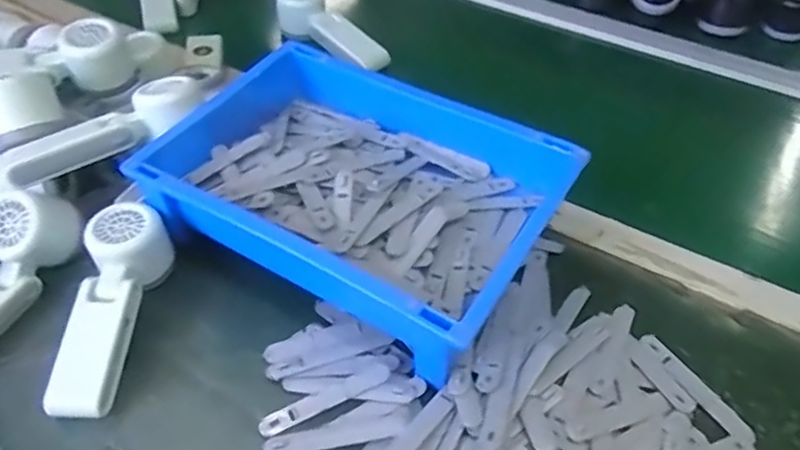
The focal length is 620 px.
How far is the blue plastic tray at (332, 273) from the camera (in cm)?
52.1
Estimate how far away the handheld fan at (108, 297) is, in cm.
47.0
